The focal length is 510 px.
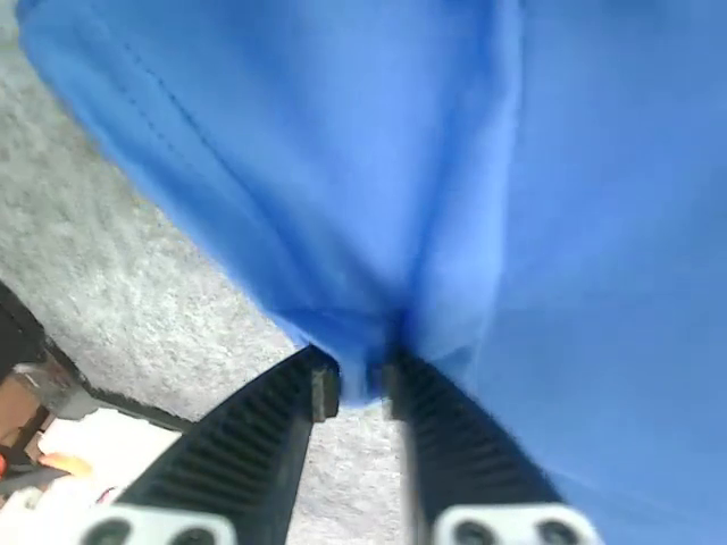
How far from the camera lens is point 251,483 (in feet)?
0.283

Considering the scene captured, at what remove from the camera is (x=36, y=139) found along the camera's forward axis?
13.5 cm

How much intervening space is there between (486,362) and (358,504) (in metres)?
0.137

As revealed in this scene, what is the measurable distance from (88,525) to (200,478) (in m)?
0.018

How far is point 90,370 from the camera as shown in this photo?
0.216m

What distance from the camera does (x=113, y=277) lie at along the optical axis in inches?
6.65

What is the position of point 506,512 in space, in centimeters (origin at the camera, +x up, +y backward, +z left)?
(-3.6, -7.8, -2.0)

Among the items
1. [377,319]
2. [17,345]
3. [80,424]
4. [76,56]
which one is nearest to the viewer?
[76,56]

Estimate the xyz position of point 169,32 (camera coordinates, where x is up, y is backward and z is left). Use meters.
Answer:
(0.048, -0.102, 0.040)

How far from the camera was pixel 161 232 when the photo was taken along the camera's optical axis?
14.9 centimetres

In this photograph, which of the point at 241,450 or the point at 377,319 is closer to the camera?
the point at 241,450

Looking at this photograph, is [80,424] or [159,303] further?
[80,424]

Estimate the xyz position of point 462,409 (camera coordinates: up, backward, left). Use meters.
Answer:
(-0.029, -0.107, -0.019)

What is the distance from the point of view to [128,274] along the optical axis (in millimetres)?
166

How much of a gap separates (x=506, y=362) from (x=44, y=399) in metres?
0.209

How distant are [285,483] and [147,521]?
2.9cm

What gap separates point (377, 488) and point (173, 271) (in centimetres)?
14.1

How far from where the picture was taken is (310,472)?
23.8cm

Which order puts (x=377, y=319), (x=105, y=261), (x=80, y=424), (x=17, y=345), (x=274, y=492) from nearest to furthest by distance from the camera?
(x=274, y=492) < (x=377, y=319) < (x=105, y=261) < (x=17, y=345) < (x=80, y=424)

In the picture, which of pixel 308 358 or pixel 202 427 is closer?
pixel 202 427

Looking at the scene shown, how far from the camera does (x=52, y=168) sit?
5.55 inches

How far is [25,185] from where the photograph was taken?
0.484 feet
